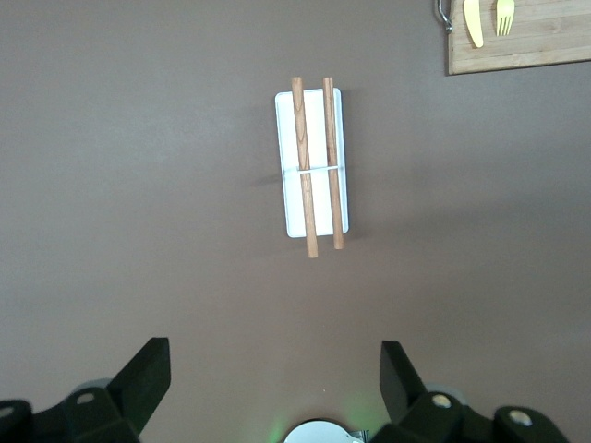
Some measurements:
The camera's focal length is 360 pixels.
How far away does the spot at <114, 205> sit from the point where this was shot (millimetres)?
617 millimetres
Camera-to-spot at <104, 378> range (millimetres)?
685 millimetres
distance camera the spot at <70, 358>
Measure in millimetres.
677 millimetres
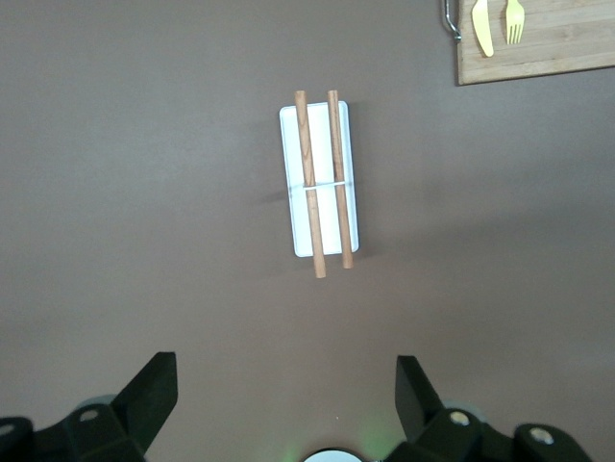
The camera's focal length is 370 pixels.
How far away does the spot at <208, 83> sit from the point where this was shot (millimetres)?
578 millimetres
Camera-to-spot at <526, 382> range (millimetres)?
679 millimetres
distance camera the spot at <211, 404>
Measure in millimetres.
682 millimetres
